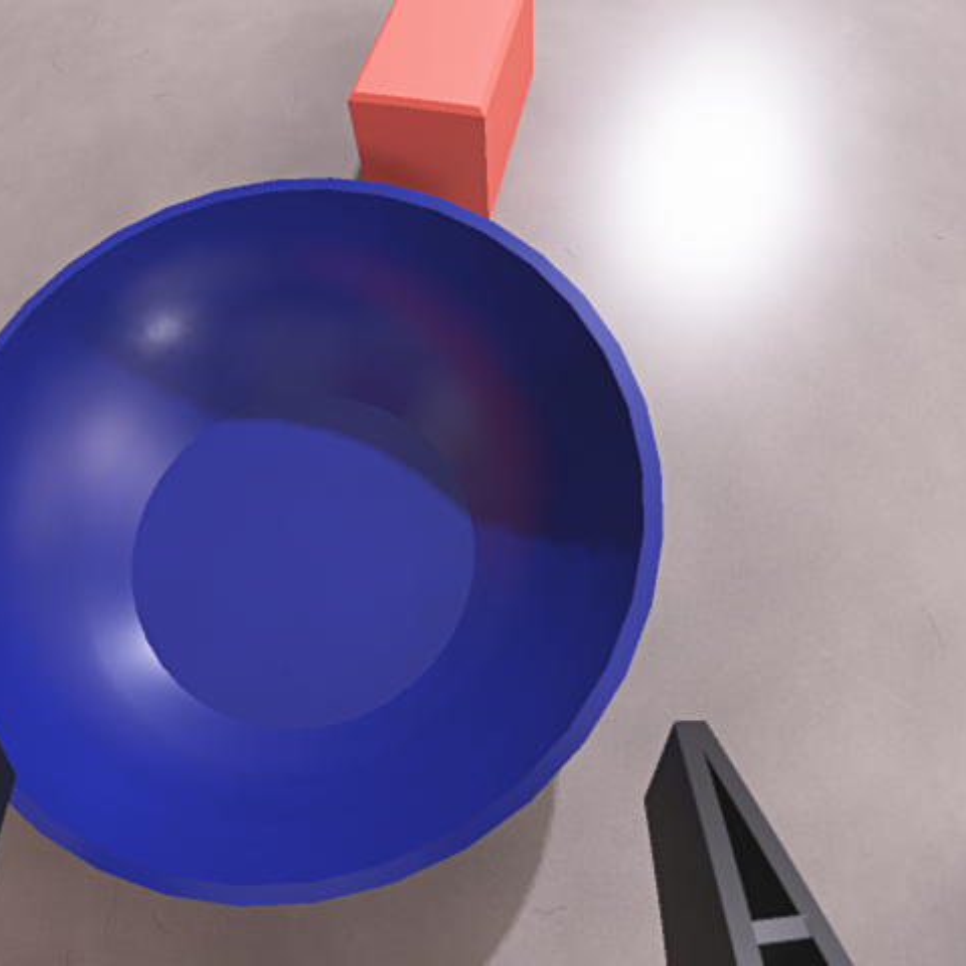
Ignoring sideways offset, the block at (443, 97) is ahead of the fingertips along the gripper's pointing direction by 12 cm.
The forward offset of the bowl at (290, 540) from the gripper's fingertips along the approach axis is 7 cm.
Relative to the gripper, the bowl at (290, 540) is on the left.
The surface at (200, 401) is positioned to the gripper's left.
The TCP must translate sideways to align with the surface at (928, 41), by 17 cm right.
